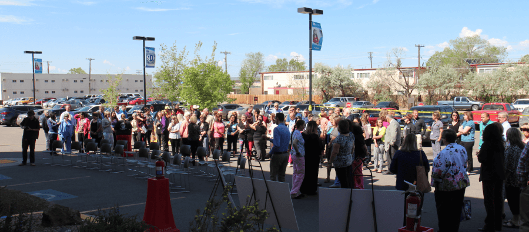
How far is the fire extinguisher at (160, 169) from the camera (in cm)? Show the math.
Edges: (160, 158), (160, 179)
True span ~ 29.8 cm
Apparent span = 179 - 158 = 21 px
Focal length ~ 390 px
Depth = focal length * true span / apparent span = 390 * 29.8 / 21 = 553.4 cm
